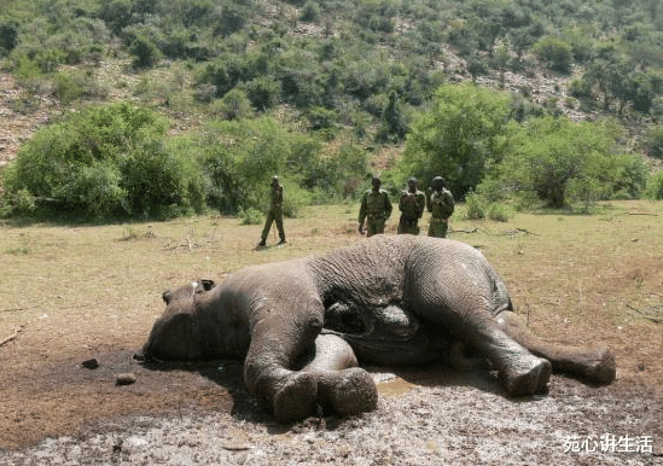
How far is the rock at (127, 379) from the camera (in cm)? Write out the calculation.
Edge pixels: (115, 380), (136, 378)
Actual size ≈ 18.7 cm
Size in the image = √((136 - 115)² + (380 - 378)²) = 21 px
Focal length ≈ 690 px
Distance from the camera = focal length × actual size / size in the image = 690 × 18.7 / 21 = 614.4 cm
